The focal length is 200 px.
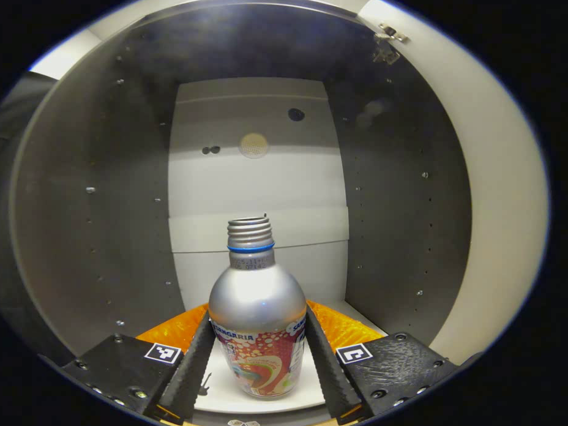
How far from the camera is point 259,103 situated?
0.369 meters

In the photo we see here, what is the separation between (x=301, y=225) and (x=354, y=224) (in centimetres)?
10.4

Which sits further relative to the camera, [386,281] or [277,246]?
[277,246]

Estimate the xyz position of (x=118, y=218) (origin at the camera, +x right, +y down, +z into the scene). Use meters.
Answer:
(-0.184, 0.006, 0.162)

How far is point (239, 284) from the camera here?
0.094 m

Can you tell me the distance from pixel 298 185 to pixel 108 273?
1.107ft

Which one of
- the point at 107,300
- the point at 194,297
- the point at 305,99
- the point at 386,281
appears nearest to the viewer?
the point at 107,300

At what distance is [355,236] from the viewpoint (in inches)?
14.03

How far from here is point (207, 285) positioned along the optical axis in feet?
1.060

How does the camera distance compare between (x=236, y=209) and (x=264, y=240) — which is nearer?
(x=264, y=240)

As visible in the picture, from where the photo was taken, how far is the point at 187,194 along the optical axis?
324 mm

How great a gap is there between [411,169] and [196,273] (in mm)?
389

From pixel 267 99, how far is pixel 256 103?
0.095ft

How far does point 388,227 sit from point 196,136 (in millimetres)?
389

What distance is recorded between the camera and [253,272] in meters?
0.097

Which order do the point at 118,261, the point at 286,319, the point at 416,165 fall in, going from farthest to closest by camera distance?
the point at 416,165 > the point at 118,261 > the point at 286,319

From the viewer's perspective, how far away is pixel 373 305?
0.923 ft

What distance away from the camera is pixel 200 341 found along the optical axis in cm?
8.1

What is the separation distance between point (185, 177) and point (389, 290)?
40.9 cm

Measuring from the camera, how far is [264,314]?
3.31 inches

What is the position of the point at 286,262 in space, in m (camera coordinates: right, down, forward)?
(0.006, 0.104, 0.354)

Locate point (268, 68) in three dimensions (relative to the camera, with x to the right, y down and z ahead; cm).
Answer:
(-2.3, -37.7, 33.1)
